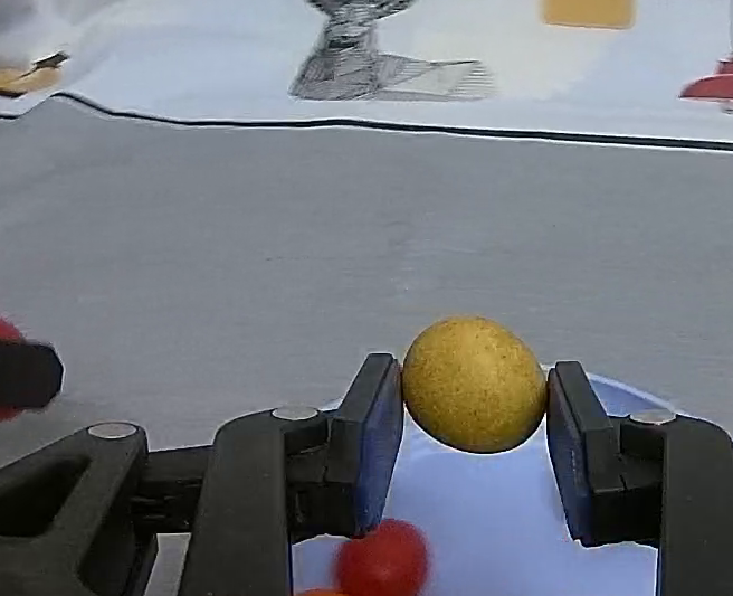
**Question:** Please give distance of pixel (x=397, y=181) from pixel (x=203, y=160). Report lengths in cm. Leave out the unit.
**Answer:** 11.4

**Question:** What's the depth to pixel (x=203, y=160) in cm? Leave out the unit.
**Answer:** 46.6

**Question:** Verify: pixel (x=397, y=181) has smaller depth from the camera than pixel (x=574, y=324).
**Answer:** No.

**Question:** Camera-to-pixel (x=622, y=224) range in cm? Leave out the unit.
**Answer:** 39.9

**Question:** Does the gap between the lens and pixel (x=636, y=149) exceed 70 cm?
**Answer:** No.

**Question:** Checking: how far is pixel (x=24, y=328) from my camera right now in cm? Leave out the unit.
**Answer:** 38.5

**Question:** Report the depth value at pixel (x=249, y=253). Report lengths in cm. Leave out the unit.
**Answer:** 41.3

